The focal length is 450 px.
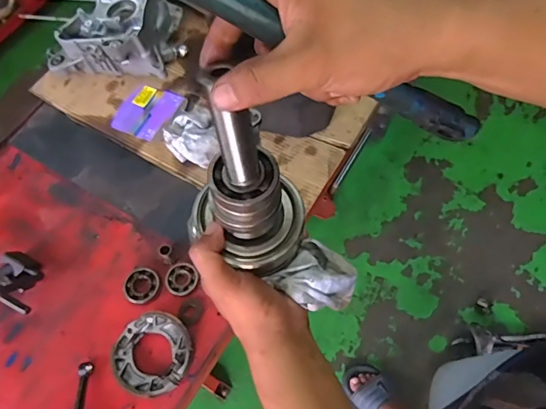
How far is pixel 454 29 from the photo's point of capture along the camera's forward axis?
23.7 cm

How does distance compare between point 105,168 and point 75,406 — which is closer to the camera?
point 75,406

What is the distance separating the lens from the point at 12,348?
2.372 ft

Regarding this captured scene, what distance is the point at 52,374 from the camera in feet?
2.28

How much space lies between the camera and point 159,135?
2.823ft

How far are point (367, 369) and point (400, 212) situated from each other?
1.748 feet

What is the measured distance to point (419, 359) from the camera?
1.30 metres

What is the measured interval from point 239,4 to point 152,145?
64.6 cm

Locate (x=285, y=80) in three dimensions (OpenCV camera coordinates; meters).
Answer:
(0.007, -0.068, 0.248)

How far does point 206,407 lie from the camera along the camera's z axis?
129.2cm

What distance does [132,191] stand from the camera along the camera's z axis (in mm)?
827

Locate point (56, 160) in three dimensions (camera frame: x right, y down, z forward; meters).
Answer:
(-0.416, -0.084, 0.867)

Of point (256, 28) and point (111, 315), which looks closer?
point (256, 28)

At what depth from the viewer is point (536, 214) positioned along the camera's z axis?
1.48 m

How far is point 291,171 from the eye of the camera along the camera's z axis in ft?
2.68

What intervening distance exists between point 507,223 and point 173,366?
1.24 m

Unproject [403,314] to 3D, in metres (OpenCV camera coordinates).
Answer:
(0.396, 0.335, 1.367)

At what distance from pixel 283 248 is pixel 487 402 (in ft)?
0.71

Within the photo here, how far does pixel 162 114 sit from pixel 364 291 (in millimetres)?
847

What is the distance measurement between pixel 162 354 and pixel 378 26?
23.87 inches

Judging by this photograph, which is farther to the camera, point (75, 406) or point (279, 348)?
point (75, 406)

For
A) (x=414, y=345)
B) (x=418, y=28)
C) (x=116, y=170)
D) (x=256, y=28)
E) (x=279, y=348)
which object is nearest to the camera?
(x=418, y=28)

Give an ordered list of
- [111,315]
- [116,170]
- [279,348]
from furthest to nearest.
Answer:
[116,170] → [111,315] → [279,348]
